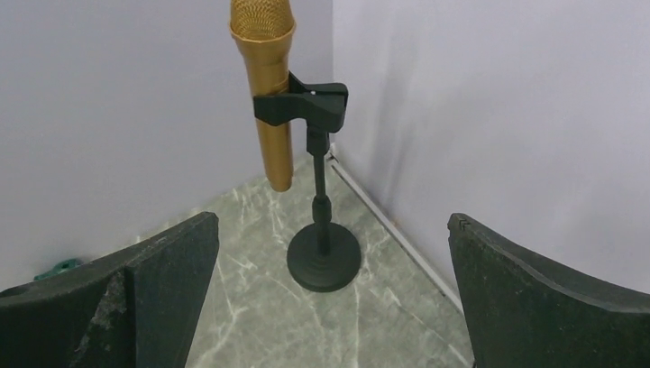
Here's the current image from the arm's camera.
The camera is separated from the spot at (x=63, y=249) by 0.564 m.
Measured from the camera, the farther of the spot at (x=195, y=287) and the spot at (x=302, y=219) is the spot at (x=302, y=219).
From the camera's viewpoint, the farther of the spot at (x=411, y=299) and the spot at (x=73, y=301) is the spot at (x=411, y=299).
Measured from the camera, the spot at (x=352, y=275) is 0.566 m away.
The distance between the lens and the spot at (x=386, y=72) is 0.488 m.
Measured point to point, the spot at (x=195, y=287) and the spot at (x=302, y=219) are 0.502 m apart.
